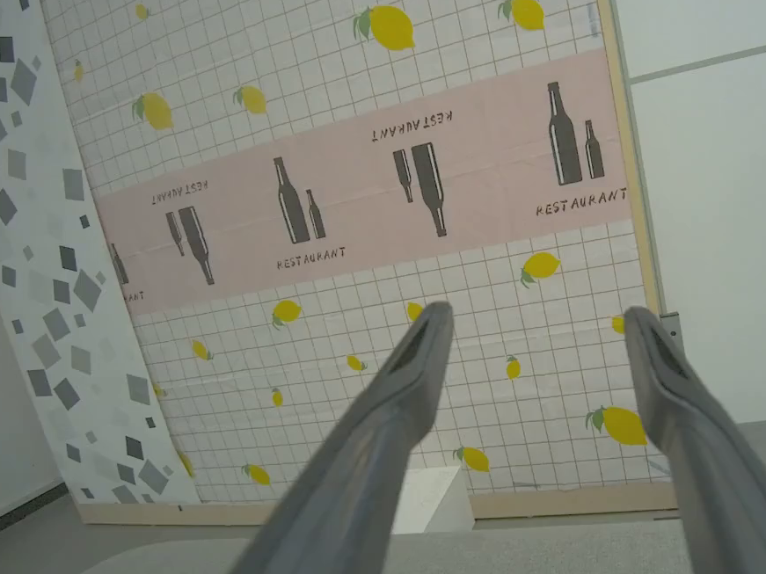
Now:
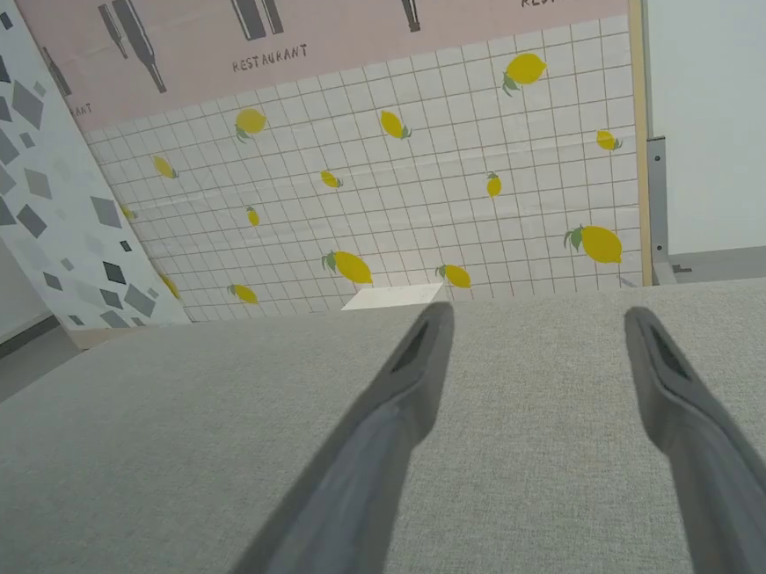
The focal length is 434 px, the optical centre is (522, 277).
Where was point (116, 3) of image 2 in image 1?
[182, 211]
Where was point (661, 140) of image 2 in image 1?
[675, 316]
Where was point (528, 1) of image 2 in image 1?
[542, 211]
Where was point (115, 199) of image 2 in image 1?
[149, 378]
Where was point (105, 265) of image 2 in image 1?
[127, 439]
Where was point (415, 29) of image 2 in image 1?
[442, 234]
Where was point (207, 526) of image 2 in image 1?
out of view
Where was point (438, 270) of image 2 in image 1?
[456, 452]
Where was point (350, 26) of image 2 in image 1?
[384, 232]
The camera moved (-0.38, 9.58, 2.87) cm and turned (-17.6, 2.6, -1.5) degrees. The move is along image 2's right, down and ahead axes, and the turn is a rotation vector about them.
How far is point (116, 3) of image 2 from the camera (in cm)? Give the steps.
Match in image 1: (182, 211)
Lens distortion: too large to triangulate
Depth by eye ≈ 83.5 cm
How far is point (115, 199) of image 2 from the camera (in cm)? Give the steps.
Match in image 1: (149, 378)
Lens distortion: too large to triangulate
Depth by eye ≈ 106.8 cm
